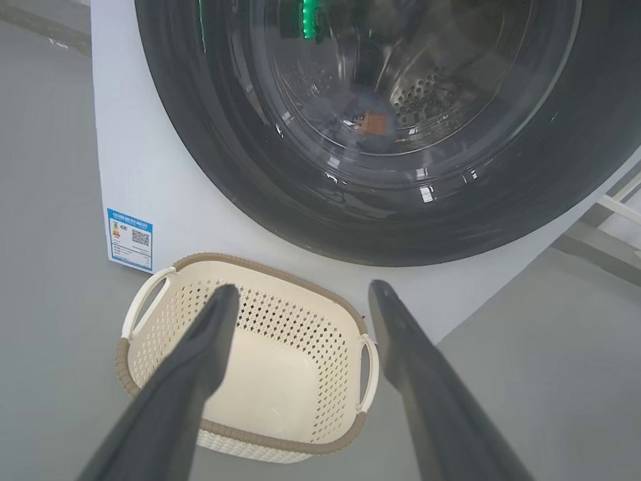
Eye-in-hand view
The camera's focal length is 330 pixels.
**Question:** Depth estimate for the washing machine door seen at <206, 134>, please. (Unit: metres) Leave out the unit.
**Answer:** 0.323

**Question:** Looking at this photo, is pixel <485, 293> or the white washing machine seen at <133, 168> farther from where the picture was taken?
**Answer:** pixel <485, 293>

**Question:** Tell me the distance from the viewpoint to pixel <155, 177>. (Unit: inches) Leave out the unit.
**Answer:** 15.4

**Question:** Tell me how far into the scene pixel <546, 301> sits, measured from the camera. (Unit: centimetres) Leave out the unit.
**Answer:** 94.1

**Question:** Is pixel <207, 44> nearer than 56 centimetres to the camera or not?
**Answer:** yes

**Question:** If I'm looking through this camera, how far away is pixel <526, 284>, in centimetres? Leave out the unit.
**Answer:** 97.0

